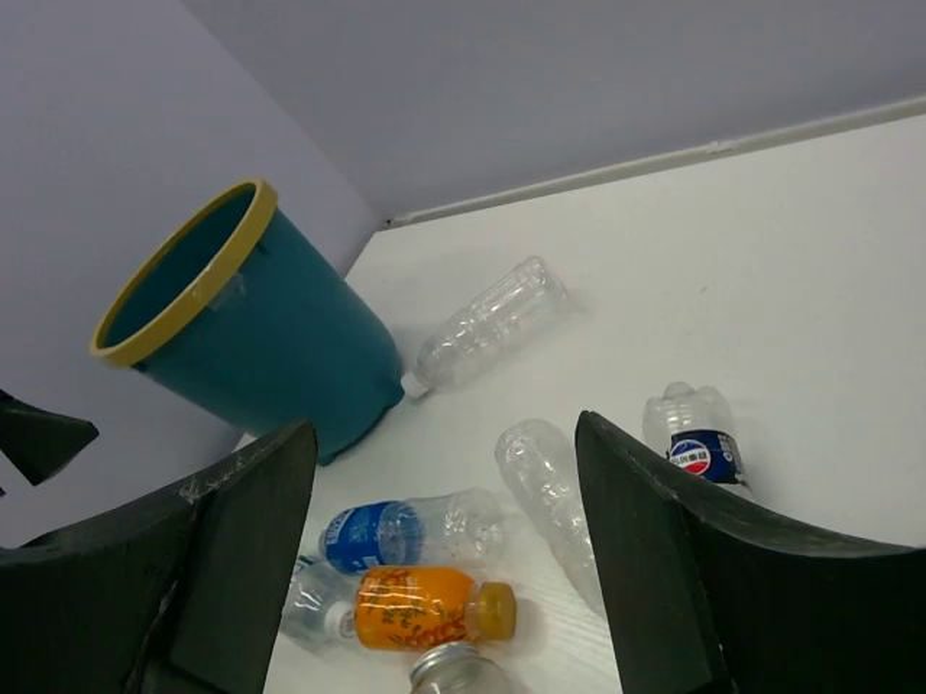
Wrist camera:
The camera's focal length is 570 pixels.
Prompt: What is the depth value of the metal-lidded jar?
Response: around 0.382 meters

